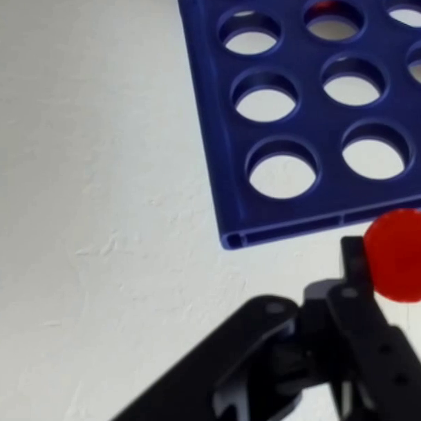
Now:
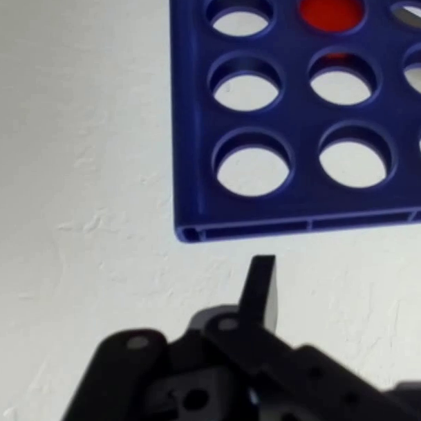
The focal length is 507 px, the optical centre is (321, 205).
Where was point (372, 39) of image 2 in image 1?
[375, 42]
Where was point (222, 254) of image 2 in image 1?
[236, 265]
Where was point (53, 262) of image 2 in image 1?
[75, 288]
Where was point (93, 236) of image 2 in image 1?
[111, 259]
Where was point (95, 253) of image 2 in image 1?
[115, 275]
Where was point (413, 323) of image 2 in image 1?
out of view
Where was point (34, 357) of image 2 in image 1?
[68, 383]
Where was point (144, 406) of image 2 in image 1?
on the gripper
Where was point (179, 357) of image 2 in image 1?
on the gripper
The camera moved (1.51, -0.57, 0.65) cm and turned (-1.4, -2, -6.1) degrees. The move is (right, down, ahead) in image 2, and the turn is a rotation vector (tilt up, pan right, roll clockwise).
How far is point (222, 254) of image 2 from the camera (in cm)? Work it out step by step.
In image 1: (236, 265)
Lens distortion: small
Corrected for the turn = (236, 265) rotated by (1.4, 2, 6.1) degrees = (249, 244)
Disparity in x = 249 - 222 = 27 px
Pixels from centre = 249 - 321 = -72 px
Depth = (focal length * move right - pixels from centre * move ahead) / disparity = (507 * 1.51 - (-72) * 0.65) / 27 = (765.57 - (-46.8)) / 27 = 812.37 / 27 = 30.1 cm
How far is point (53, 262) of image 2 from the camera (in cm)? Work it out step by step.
In image 1: (75, 288)
Lens distortion: small
Corrected for the turn = (75, 288) rotated by (1.4, 2, 6.1) degrees = (91, 249)
Disparity in x = 91 - 53 = 38 px
Pixels from centre = 91 - 321 = -230 px
Depth = (focal length * move right - pixels from centre * move ahead) / disparity = (507 * 1.51 - (-230) * 0.65) / 38 = (765.57 - (-149.5)) / 38 = 915.07 / 38 = 24.1 cm
